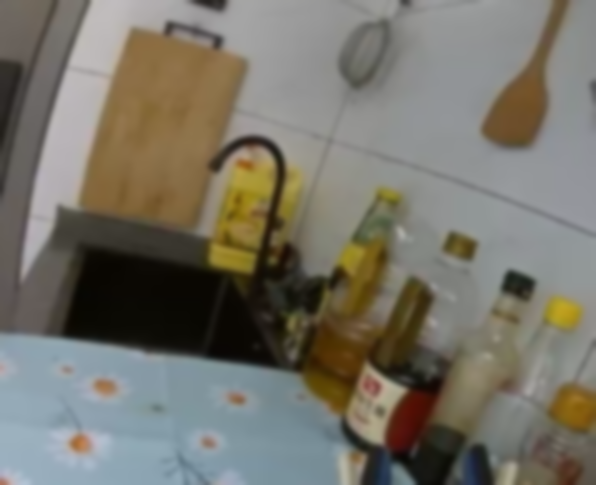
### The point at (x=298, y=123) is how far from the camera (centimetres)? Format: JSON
{"result_cm": 108.1}

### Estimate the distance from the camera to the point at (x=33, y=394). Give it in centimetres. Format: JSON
{"result_cm": 44.9}

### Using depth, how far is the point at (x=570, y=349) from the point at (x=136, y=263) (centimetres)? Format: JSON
{"result_cm": 79.2}

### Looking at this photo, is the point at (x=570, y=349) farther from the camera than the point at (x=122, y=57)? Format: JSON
{"result": false}

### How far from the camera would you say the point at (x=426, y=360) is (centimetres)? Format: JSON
{"result_cm": 50.7}

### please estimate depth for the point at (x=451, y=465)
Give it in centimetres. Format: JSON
{"result_cm": 45.4}

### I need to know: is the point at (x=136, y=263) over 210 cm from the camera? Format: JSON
{"result": false}

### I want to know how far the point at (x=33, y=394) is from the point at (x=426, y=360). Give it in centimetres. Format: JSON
{"result_cm": 41.3}

